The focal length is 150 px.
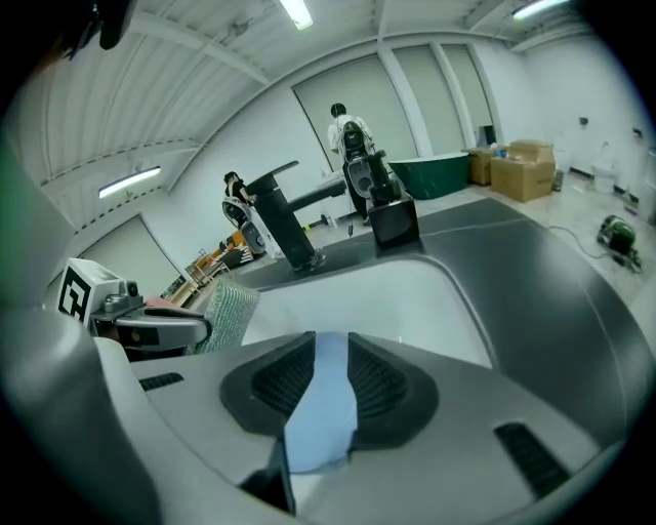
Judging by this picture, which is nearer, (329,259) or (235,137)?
(329,259)

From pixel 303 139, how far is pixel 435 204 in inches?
90.47

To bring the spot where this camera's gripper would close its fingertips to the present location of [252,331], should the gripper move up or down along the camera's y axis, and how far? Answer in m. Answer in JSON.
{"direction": "down", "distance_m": 0.123}

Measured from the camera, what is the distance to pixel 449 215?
0.222 meters

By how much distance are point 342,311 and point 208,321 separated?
20.1 centimetres

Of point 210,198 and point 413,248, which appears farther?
point 210,198

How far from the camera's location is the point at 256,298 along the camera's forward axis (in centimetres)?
20.4

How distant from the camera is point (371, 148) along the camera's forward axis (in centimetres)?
157.2

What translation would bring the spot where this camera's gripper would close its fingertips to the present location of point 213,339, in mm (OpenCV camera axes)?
(-126, 41, 34)

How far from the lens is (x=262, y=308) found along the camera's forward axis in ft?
1.053

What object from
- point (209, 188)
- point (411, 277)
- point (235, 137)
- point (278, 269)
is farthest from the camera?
point (209, 188)

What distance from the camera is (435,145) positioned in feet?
6.582

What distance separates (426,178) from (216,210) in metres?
4.130

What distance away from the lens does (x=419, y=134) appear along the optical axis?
1.917m

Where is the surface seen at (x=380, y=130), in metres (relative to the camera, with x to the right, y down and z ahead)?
(0.848, -2.133, 2.073)

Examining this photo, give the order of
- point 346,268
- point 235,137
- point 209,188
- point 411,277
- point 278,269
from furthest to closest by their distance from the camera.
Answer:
point 209,188, point 235,137, point 278,269, point 346,268, point 411,277

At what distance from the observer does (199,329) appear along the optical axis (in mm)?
127

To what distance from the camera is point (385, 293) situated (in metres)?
0.221

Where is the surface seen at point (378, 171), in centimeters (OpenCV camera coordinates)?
(6.8, -12.1, 19.4)

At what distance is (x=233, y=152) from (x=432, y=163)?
11.116ft

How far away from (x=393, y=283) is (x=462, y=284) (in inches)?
3.91

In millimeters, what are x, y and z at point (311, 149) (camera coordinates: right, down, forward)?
(-320, -1862, 2299)

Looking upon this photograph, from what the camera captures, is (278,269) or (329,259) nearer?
(329,259)

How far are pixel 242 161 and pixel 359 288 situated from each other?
3372 millimetres

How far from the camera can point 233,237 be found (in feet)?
10.584

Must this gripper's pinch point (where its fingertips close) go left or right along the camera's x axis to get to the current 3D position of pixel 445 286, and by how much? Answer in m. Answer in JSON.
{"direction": "right", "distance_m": 0.142}

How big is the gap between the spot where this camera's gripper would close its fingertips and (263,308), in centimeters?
26.2
